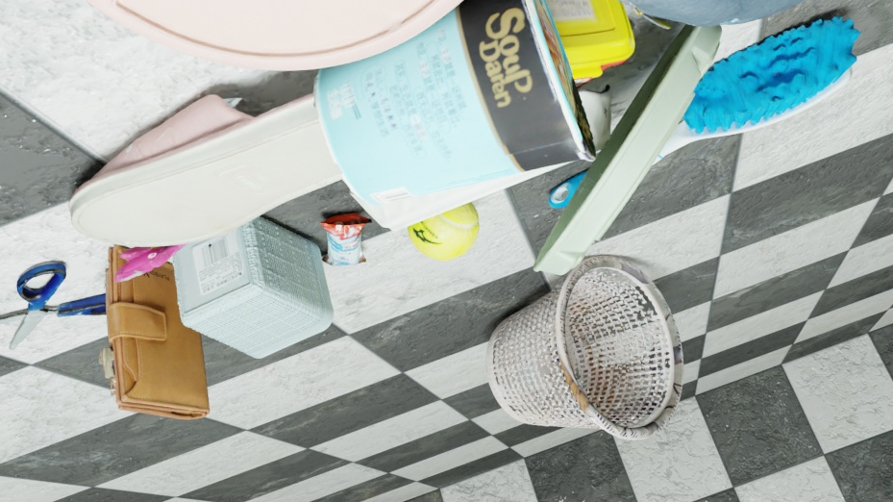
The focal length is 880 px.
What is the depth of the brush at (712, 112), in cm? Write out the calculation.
Edge pixels: (549, 191), (852, 51)
Real size parallel to the image plane ≈ 30.5 cm
Size in pixels = √((852 - 549)² + (191 - 51)²) = 334 px
Depth = focal length × real size / size in pixels = 880 × 30.5 / 334 = 80.4 cm
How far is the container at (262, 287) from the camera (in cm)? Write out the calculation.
Edge pixels: (179, 315), (323, 261)
Real size parallel to the image plane ≈ 13.2 cm
Size in pixels = √((323 - 179)² + (315 - 261)²) = 154 px
Depth = focal length × real size / size in pixels = 880 × 13.2 / 154 = 75.4 cm
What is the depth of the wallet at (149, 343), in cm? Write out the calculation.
Edge pixels: (121, 246), (139, 413)
Real size parallel to the image plane ≈ 14.0 cm
Size in pixels = √((139 - 121)² + (413 - 246)²) = 168 px
Depth = focal length × real size / size in pixels = 880 × 14.0 / 168 = 73.3 cm
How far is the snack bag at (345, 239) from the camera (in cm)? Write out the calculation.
Edge pixels: (345, 213), (345, 265)
Real size parallel to the image plane ≈ 4.9 cm
Size in pixels = 265 - 213 = 52 px
Depth = focal length × real size / size in pixels = 880 × 4.9 / 52 = 82.9 cm
